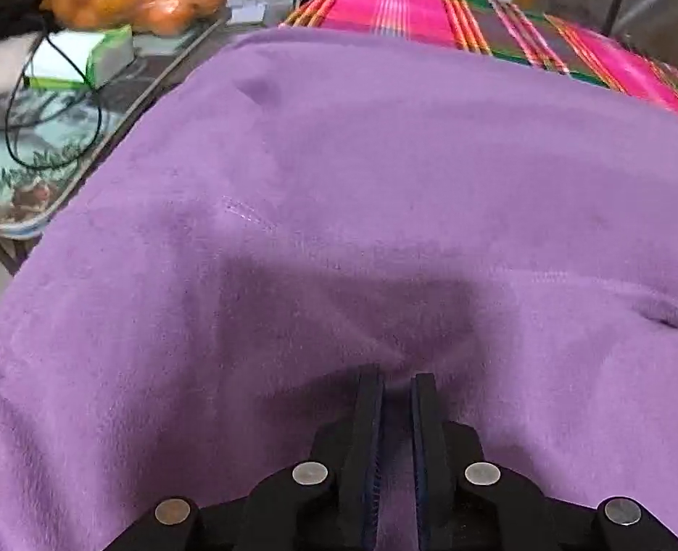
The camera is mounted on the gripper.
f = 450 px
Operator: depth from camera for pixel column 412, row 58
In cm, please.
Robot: 27.3 cm.
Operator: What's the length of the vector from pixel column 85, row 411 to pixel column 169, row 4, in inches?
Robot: Straight line: 25.9 in.
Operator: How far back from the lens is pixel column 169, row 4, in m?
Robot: Looks like 0.553 m.
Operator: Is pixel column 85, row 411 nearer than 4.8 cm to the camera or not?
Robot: no
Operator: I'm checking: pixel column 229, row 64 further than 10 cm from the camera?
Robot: yes
